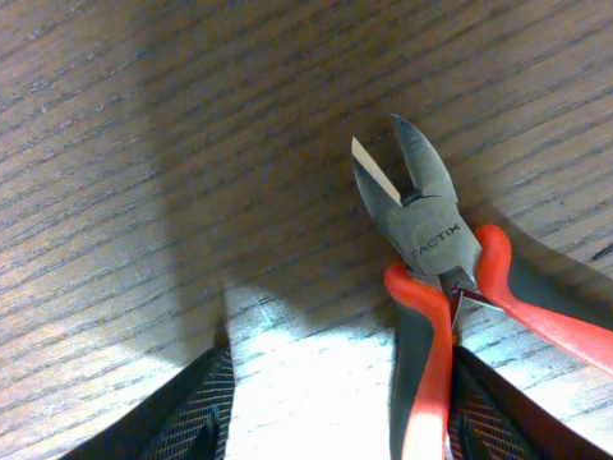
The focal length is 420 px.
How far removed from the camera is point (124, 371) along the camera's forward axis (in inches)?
3.96

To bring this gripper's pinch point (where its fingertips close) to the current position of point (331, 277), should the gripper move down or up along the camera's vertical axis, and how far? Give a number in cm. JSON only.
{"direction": "up", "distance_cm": 2.4}

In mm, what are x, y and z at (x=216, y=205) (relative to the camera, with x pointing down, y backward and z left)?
(-5, -83, 18)

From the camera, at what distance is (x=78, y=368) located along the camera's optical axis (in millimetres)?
101

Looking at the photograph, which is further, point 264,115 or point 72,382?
point 72,382

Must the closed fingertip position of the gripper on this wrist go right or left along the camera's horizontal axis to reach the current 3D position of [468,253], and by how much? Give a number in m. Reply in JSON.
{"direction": "right", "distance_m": 0.024}

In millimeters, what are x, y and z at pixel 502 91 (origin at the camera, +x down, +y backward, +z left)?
(-25, -71, -35)

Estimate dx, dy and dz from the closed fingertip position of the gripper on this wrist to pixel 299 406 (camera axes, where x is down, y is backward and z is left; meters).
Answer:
(0.009, -0.006, 0.008)

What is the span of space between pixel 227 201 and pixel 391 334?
0.150 ft

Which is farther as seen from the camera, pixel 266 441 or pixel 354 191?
pixel 266 441

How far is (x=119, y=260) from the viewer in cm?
8.9

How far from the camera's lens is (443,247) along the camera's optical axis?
0.076m

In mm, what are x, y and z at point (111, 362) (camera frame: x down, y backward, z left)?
(31, -100, 45)

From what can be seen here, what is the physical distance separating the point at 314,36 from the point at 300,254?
0.041 metres

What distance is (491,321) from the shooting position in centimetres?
8.9

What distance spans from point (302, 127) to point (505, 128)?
0.037m

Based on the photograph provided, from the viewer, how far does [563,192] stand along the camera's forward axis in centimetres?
7.7

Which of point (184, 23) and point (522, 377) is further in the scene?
point (522, 377)

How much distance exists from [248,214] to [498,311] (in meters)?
0.057

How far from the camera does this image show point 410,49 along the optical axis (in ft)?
0.228

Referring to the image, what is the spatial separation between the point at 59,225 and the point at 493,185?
8.7 cm

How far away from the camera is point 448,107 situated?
7.3 centimetres

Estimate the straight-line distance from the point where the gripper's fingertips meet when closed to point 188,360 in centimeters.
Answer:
3.4

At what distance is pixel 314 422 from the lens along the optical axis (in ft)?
0.337

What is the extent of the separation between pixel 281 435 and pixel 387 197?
6.8 centimetres
